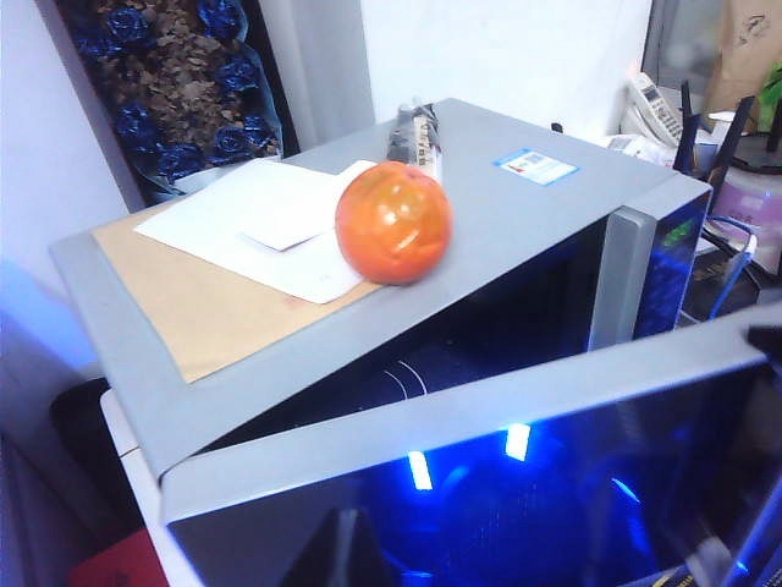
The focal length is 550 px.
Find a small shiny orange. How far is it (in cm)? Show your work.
Position in the image: (395, 223)
Opposite edges: (393, 160), (393, 284)
Span in pixels = 284 - 160 = 124 px
Actual span ~ 8.0 cm
Distance from the camera = focal length * actual span / span in pixels = 550 * 8.0 / 124 = 35.5 cm
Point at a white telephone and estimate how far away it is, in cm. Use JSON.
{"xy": [648, 109], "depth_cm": 101.8}
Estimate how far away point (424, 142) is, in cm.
52.5
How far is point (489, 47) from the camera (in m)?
0.811
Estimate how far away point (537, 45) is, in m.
0.865
